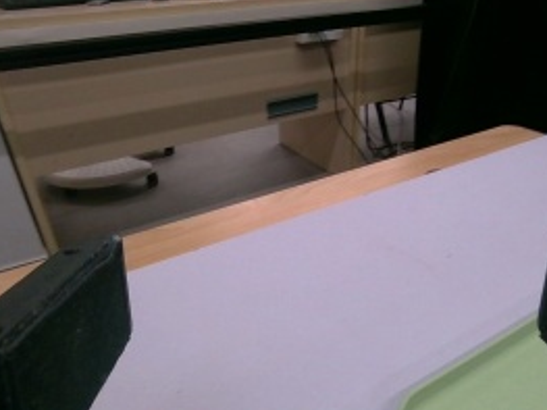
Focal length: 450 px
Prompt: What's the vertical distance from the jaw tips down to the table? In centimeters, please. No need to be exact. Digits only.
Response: 17

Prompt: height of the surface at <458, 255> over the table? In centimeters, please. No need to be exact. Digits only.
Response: 0

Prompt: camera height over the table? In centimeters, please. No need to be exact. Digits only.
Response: 23

